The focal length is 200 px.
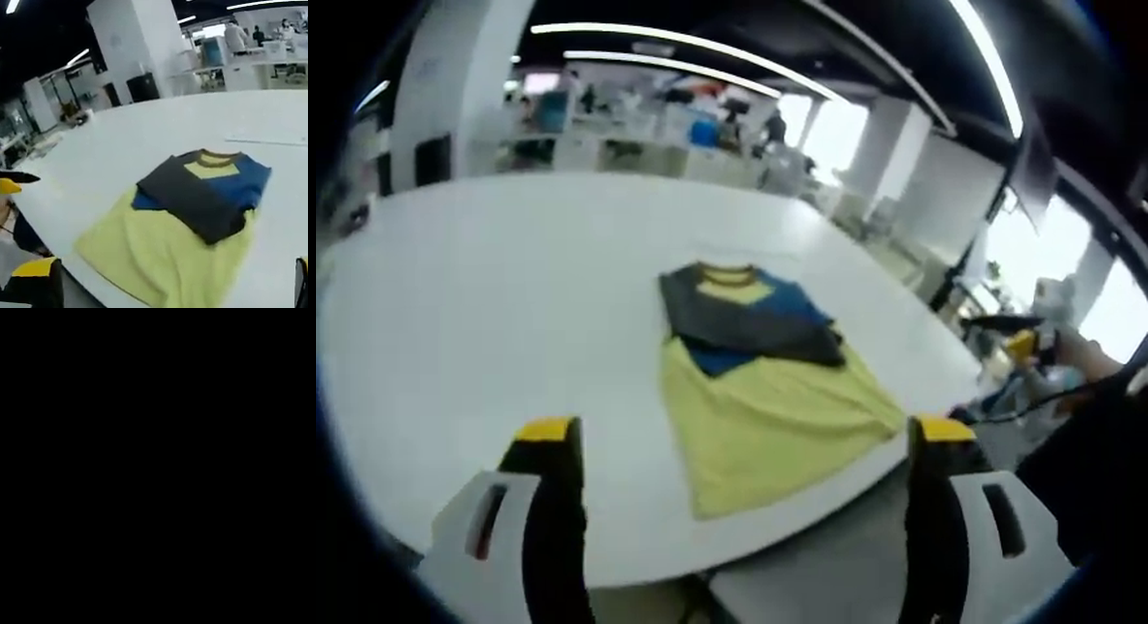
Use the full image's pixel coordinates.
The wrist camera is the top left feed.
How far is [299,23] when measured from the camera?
12.765 feet

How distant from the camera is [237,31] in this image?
11.675 feet

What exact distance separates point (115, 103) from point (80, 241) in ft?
11.95

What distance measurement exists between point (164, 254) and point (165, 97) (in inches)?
115.68

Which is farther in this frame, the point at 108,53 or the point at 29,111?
the point at 29,111

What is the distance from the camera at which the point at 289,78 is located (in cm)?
362.6

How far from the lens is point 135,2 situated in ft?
8.06

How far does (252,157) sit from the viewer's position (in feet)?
1.69

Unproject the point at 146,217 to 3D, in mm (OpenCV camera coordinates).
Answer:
(-18, 143, 450)

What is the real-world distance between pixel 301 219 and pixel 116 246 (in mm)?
376

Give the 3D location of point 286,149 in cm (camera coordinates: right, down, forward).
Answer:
(36.3, -1.9, 48.4)

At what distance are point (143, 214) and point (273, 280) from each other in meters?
0.31

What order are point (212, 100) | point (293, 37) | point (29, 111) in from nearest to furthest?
point (212, 100)
point (293, 37)
point (29, 111)

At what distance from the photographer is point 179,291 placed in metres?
0.27

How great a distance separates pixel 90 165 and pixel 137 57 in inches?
102.92

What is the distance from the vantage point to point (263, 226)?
1.044 ft

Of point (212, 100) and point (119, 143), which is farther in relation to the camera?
point (212, 100)

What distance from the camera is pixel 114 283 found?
320 mm

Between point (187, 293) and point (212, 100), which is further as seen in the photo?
point (212, 100)

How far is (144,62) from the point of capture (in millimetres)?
2921

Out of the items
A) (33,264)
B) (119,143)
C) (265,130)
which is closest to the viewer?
(33,264)

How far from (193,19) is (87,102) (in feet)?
13.76

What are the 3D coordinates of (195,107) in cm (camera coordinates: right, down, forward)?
(21.1, -24.4, 104.5)
